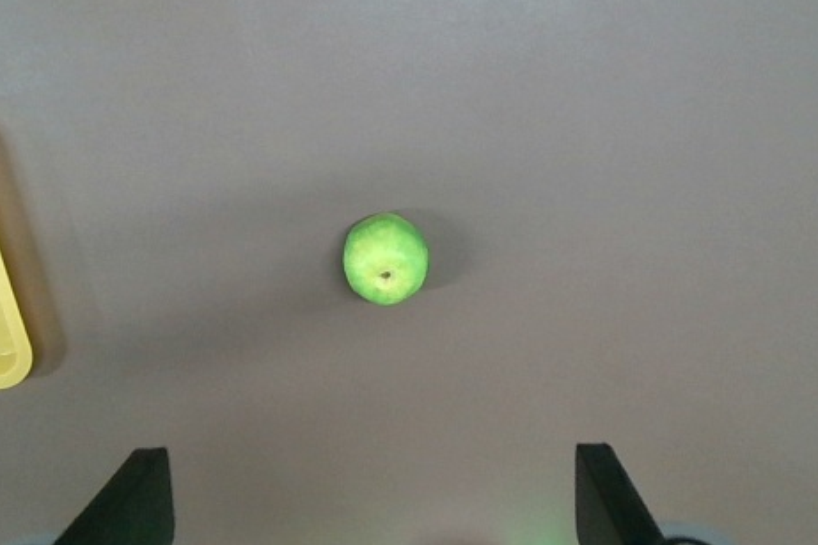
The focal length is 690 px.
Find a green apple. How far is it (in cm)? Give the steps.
Pixel: (385, 249)
Endpoints: (365, 218), (405, 299)
Size in pixels = √((405 − 365)² + (299 − 218)²) = 90 px
Real size ≈ 8.1 cm
Distance = focal length × real size ÷ size in pixels = 690 × 8.1 ÷ 90 = 62.1 cm
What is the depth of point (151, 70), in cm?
62.3
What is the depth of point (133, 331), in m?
0.678
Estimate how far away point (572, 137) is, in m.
0.643
